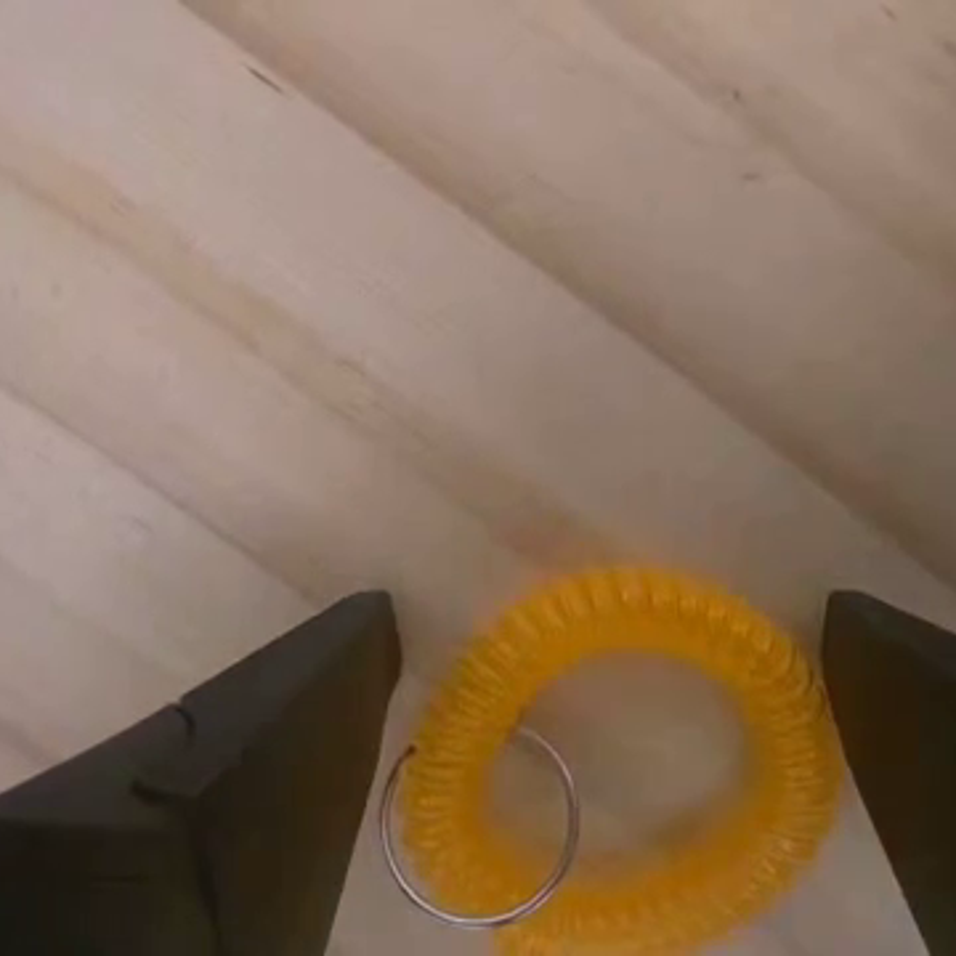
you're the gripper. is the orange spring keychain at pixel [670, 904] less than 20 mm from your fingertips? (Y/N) N.
